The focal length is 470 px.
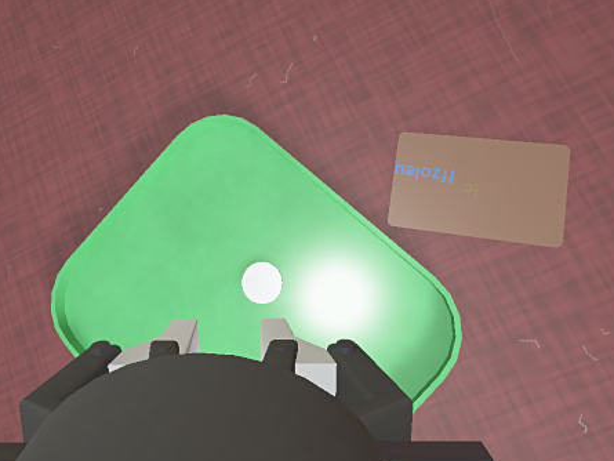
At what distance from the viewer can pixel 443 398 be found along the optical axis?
0.249 metres

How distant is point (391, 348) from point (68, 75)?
0.893ft

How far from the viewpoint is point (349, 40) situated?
0.921ft

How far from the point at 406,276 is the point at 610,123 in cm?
13.0

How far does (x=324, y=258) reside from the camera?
0.861 ft

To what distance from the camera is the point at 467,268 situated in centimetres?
25.6

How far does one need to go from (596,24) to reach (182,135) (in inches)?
9.26

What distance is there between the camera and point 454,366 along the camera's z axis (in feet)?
0.822

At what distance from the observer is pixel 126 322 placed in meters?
0.272

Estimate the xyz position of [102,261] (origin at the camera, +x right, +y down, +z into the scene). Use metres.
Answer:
(-0.127, 0.020, 0.279)

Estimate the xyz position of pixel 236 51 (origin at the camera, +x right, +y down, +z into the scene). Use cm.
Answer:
(-4.5, -11.3, 28.9)

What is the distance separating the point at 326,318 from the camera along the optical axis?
25.8 cm

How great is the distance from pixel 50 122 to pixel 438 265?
10.41 inches

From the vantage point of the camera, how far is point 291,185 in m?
0.270
